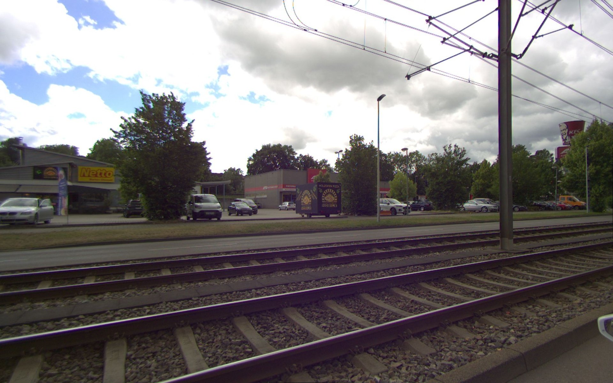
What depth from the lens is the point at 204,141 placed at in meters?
19.6

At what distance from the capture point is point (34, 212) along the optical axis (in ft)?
53.6

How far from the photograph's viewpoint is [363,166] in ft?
90.9

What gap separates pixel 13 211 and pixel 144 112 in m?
7.98

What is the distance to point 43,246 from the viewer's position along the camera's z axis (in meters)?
11.6

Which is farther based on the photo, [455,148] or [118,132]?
[455,148]

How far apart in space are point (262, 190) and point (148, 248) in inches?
2587

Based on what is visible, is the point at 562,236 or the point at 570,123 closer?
the point at 562,236

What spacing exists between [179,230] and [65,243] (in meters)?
4.19

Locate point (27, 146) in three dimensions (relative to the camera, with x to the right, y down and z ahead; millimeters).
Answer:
(-33456, -5386, 37347)

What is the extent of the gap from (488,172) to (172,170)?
2566 inches

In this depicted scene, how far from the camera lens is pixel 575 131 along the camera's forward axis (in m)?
43.2

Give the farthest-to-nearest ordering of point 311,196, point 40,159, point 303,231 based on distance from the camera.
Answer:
1. point 40,159
2. point 311,196
3. point 303,231

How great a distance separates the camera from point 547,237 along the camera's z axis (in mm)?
11566

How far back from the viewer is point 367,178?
28.4 meters

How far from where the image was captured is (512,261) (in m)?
7.12

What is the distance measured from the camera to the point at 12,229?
13280 mm

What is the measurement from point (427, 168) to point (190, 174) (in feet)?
89.3

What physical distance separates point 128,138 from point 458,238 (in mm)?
17225

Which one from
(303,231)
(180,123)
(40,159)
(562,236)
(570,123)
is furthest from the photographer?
(570,123)

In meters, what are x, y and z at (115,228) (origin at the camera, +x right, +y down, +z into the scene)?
(-8.79, 1.53, 14.31)

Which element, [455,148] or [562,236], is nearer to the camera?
[562,236]

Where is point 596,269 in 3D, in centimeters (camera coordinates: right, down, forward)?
(550, 138, 601)
